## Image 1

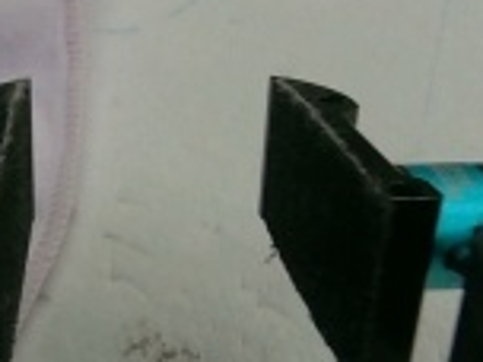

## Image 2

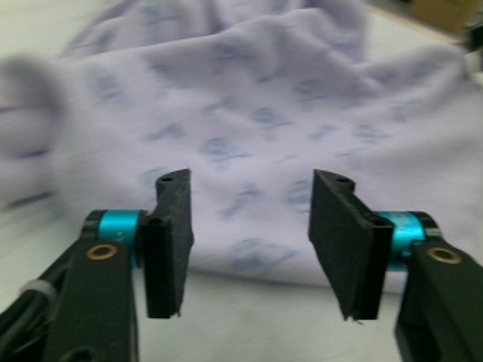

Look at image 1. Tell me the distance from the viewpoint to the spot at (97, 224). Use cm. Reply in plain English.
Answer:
The range from the camera to the spot at (97, 224) is 17.2 cm.
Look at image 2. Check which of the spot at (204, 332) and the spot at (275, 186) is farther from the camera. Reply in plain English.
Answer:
Comparing how far the spot at (204, 332) and the spot at (275, 186) are from the camera, the farther is the spot at (275, 186).
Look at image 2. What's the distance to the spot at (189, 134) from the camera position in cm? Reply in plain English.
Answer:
The range from the camera to the spot at (189, 134) is 21.2 cm.
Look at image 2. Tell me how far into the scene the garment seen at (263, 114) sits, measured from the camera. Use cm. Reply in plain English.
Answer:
Measured from the camera, the garment seen at (263, 114) is 24.4 cm away.
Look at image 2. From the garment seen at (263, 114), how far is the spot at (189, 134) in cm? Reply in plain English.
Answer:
The distance of the garment seen at (263, 114) from the spot at (189, 134) is about 6.2 cm.
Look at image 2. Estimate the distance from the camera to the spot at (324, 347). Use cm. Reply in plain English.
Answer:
Measured from the camera, the spot at (324, 347) is 14.3 cm away.
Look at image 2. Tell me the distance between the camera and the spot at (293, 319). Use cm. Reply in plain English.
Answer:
Relative to the camera, the spot at (293, 319) sits at a depth of 14.9 cm.
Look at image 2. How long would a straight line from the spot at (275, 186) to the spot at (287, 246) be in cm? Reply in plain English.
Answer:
The spot at (275, 186) and the spot at (287, 246) are 4.4 cm apart.
